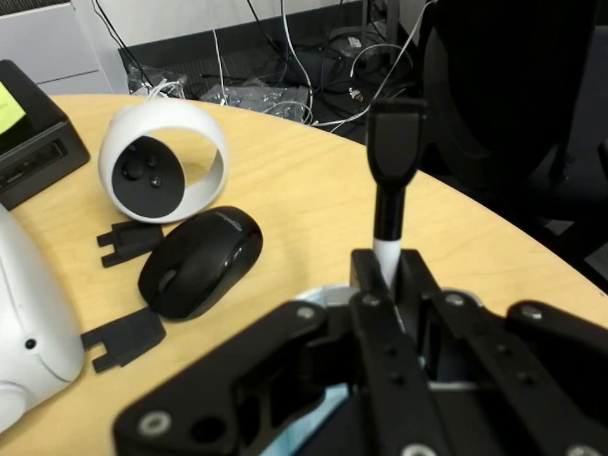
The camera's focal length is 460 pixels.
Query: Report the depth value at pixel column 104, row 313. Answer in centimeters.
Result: Estimated at 32.6 centimeters.
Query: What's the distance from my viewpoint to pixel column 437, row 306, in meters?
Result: Roughly 0.125 meters.
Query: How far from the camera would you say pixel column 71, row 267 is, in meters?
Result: It's about 0.346 meters away.
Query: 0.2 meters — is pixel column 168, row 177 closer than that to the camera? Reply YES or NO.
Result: NO.
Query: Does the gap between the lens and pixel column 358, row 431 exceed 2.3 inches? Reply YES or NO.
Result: YES.
